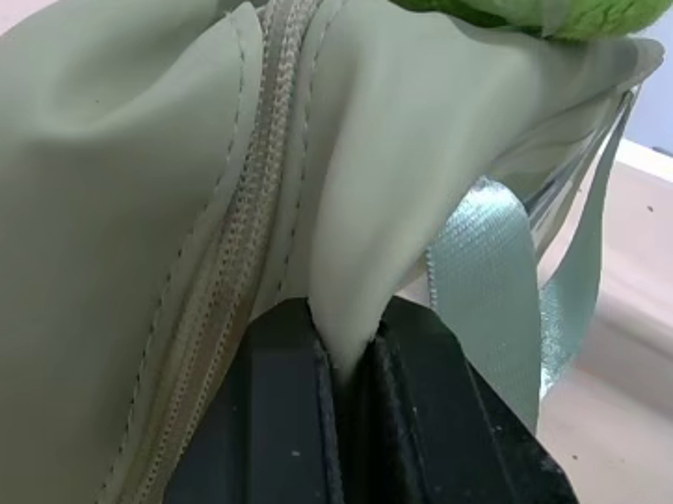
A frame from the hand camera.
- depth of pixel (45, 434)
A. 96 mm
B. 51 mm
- A. 96 mm
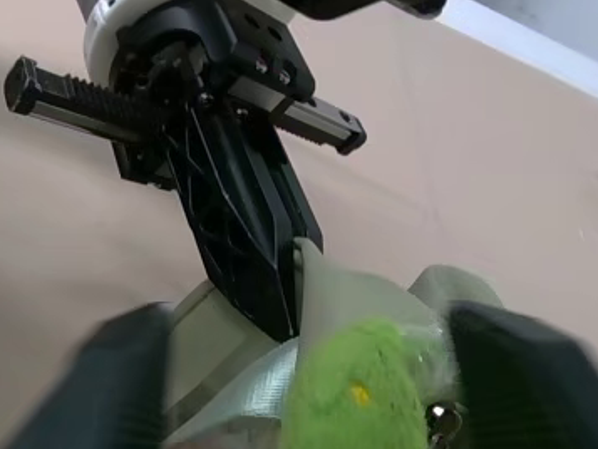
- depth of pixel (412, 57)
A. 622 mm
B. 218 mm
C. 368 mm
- A. 622 mm
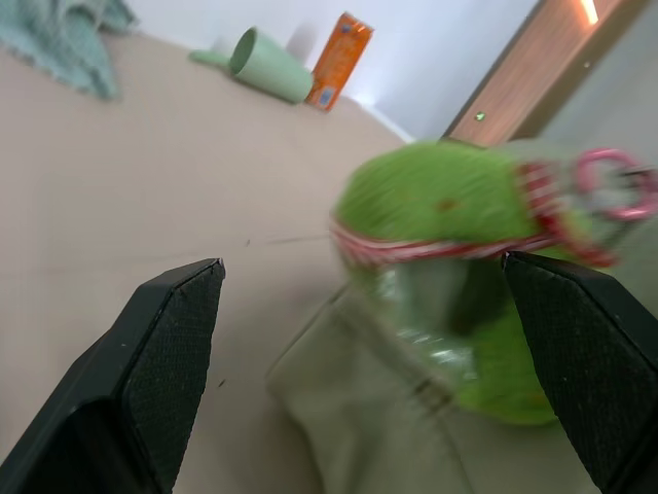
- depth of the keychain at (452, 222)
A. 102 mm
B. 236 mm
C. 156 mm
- A. 102 mm
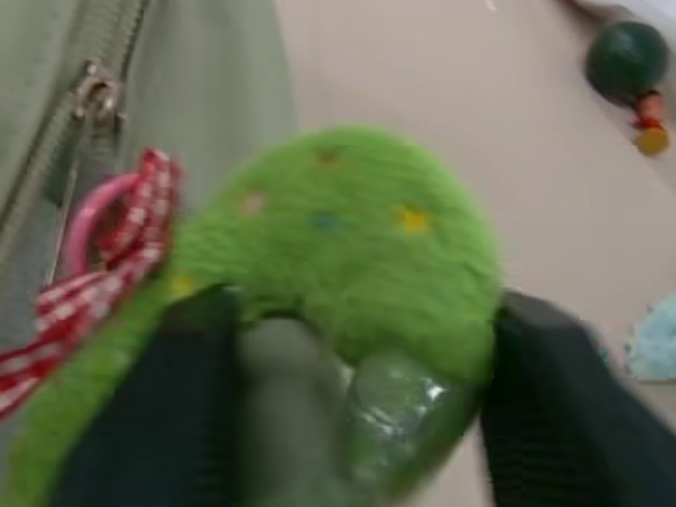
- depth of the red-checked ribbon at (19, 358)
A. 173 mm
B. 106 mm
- B. 106 mm
